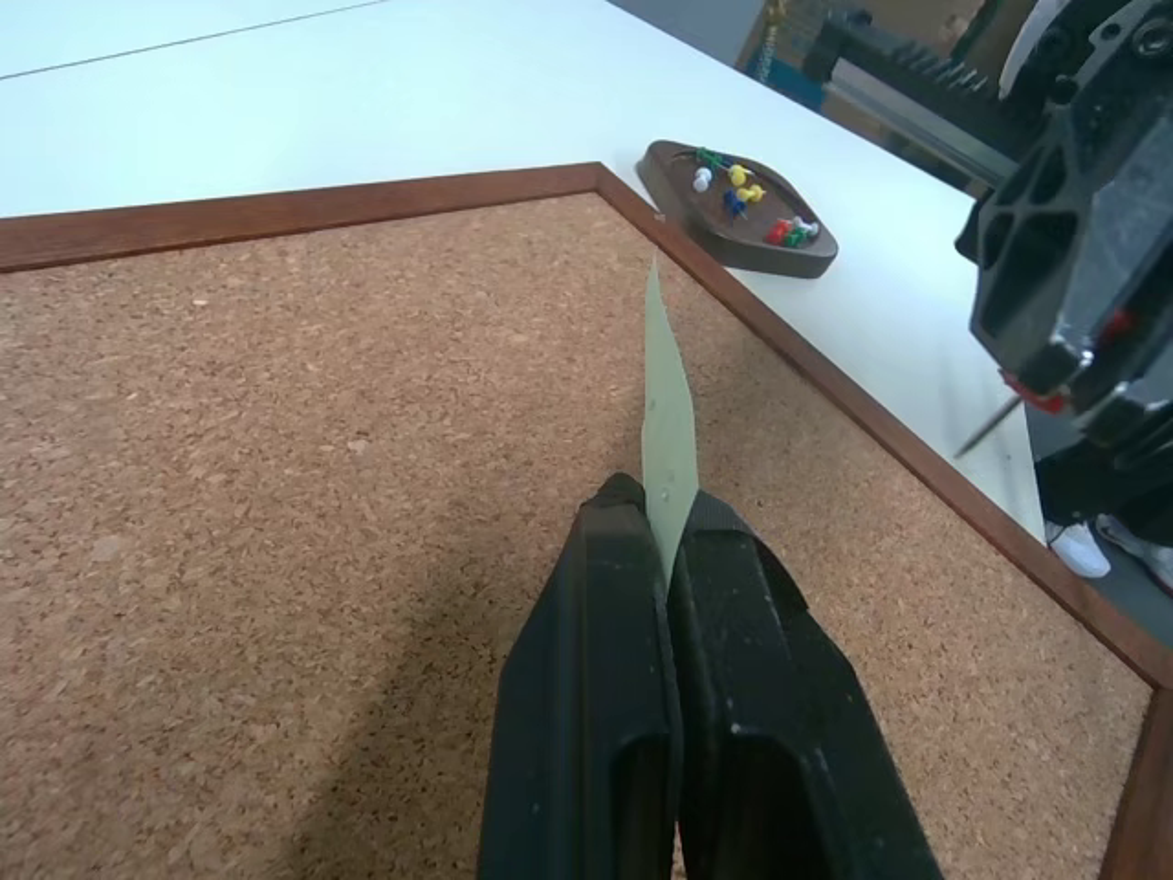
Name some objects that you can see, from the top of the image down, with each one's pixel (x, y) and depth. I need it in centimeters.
dark brown tray: [666, 169]; 34.7 cm
cork board: [281, 519]; 14.8 cm

